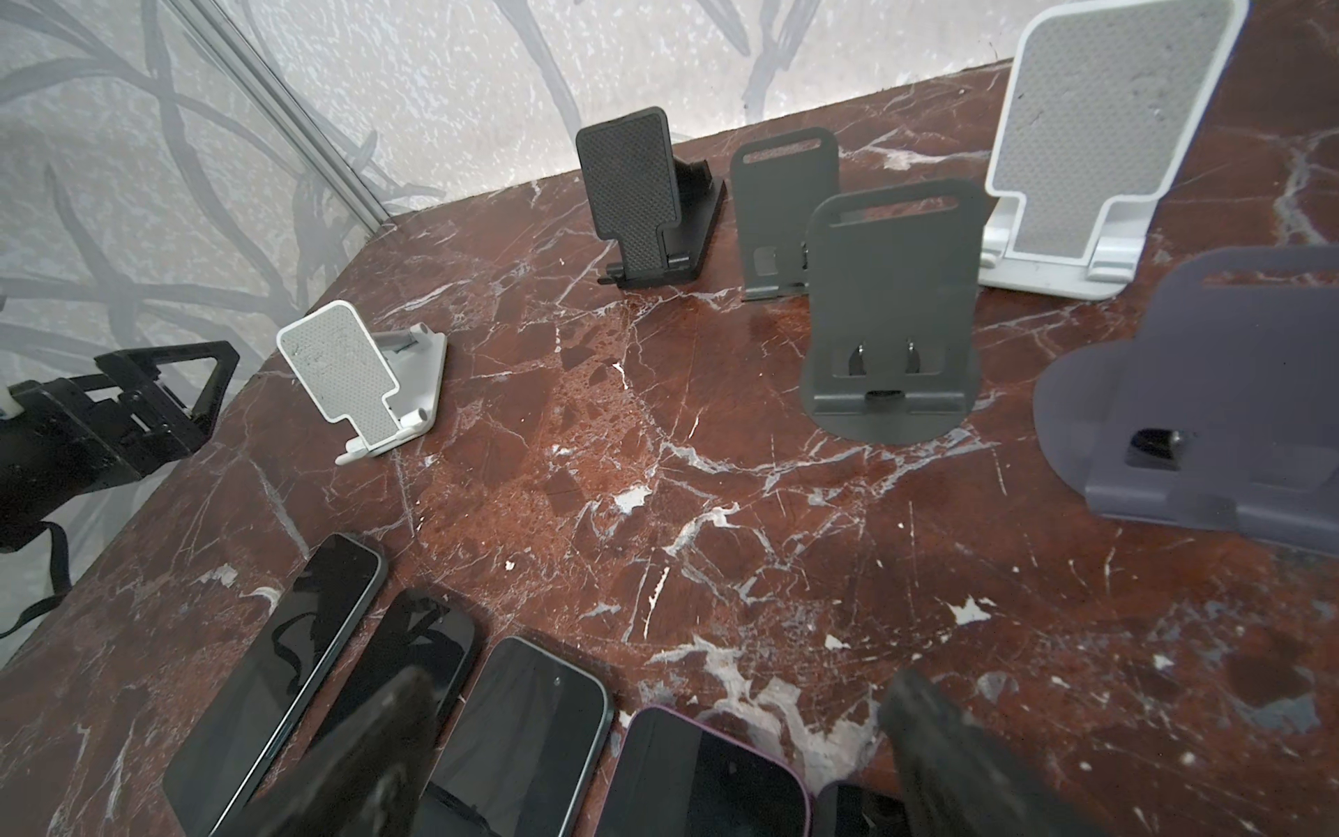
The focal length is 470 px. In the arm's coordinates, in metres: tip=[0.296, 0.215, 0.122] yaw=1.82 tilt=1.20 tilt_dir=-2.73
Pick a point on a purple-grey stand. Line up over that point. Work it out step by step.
Purple-grey stand: at (1188, 420)
Spot straight below the gripper: (757, 756)
Offset right in the image ≈ 0.152 m
Offset up in the image ≈ 0.069 m
Image right, in the arm's axes = (cos(yaw), sin(yaw)) = (cos(1.82), sin(1.82)) = (-0.247, 0.969)
Image up, in the arm's axes = (-sin(yaw), cos(yaw)) = (-0.969, -0.247)
Move = offset right × image right + offset up × image up = 0.152 × (-0.247, 0.969) + 0.069 × (-0.969, -0.247) = (-0.104, 0.130) m
Goal = tip + move = (0.296, 0.215) + (-0.104, 0.130) = (0.192, 0.345) m
Length of the move = √((-0.104)² + 0.130²) = 0.166 m
Already lined up (within 0.02 m)? 0.166 ≥ 0.02, so no
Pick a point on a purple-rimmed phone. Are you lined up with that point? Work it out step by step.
Purple-rimmed phone: at (694, 786)
Spot straight below the gripper: (757, 756)
Offset right in the image ≈ -0.023 m
Offset up in the image ≈ -0.006 m
Image right, in the arm's axes = (cos(yaw), sin(yaw)) = (cos(1.82), sin(1.82)) = (-0.247, 0.969)
Image up, in the arm's axes = (-sin(yaw), cos(yaw)) = (-0.969, -0.247)
Move = offset right × image right + offset up × image up = -0.023 × (-0.247, 0.969) + (-0.006) × (-0.969, -0.247) = (0.011, -0.021) m
Goal = tip + move = (0.296, 0.215) + (0.011, -0.021) = (0.307, 0.194) m
Length of the move = √(0.011² + (-0.021)²) = 0.024 m
Lined up (within 0.02 m)? 0.024 ≥ 0.02, so no
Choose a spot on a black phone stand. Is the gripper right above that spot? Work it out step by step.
Black phone stand: at (653, 196)
Spot straight below the gripper: (757, 756)
Offset right in the image ≈ -0.012 m
Offset up in the image ≈ 0.292 m
Image right, in the arm's axes = (cos(yaw), sin(yaw)) = (cos(1.82), sin(1.82)) = (-0.247, 0.969)
Image up, in the arm's axes = (-sin(yaw), cos(yaw)) = (-0.969, -0.247)
Move = offset right × image right + offset up × image up = -0.012 × (-0.247, 0.969) + 0.292 × (-0.969, -0.247) = (-0.280, -0.084) m
Goal = tip + move = (0.296, 0.215) + (-0.280, -0.084) = (0.016, 0.131) m
Length of the move = √((-0.280)² + (-0.084)²) = 0.292 m
Lined up (within 0.02 m)? 0.292 ≥ 0.02, so no
